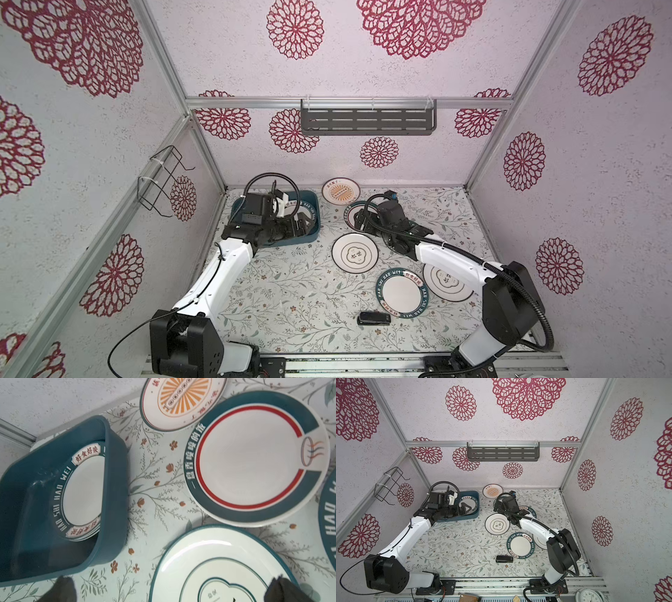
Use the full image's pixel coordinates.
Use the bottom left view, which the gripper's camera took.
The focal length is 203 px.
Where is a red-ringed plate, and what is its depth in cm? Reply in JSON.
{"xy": [255, 458], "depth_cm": 27.3}
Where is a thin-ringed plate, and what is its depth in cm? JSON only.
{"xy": [218, 599], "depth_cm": 24.3}
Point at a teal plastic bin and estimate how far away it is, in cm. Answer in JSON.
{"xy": [14, 517], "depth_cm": 47.6}
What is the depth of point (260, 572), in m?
0.232
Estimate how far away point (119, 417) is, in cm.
45.5
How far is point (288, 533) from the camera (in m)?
0.231
